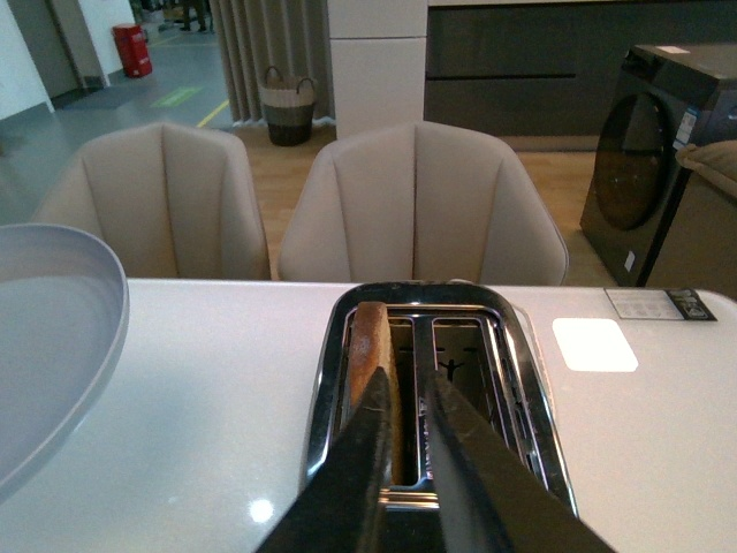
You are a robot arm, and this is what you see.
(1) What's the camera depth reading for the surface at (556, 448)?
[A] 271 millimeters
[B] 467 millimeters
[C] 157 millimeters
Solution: A
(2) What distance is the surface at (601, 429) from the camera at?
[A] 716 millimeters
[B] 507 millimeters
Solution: B
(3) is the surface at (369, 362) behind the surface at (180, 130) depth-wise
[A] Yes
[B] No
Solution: B
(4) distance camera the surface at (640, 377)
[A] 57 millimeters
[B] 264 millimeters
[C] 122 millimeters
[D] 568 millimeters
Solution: D
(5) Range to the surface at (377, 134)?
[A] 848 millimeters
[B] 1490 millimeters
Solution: A
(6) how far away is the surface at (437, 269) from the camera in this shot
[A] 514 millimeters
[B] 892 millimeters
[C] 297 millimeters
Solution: B
